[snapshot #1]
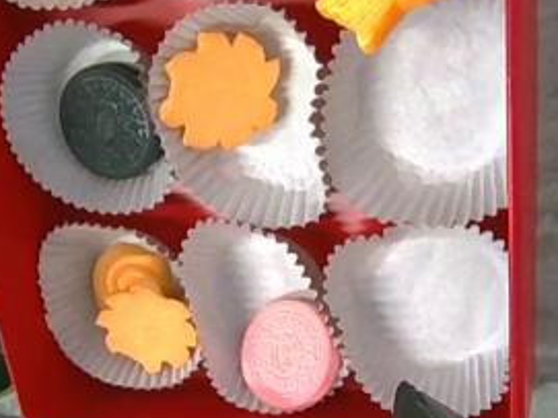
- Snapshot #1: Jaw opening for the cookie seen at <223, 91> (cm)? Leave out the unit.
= 3.9
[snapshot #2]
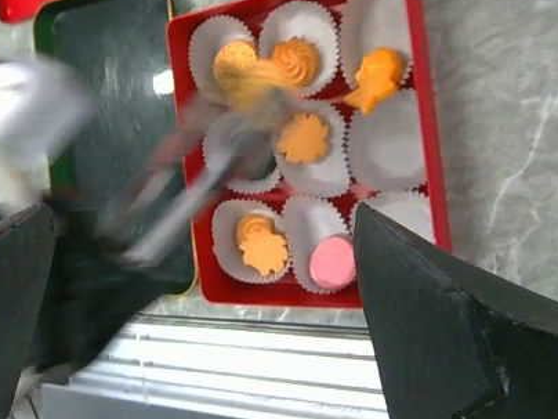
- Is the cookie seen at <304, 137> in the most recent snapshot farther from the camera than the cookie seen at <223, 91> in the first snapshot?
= yes
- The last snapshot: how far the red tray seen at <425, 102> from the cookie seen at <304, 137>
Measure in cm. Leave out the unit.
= 10.4
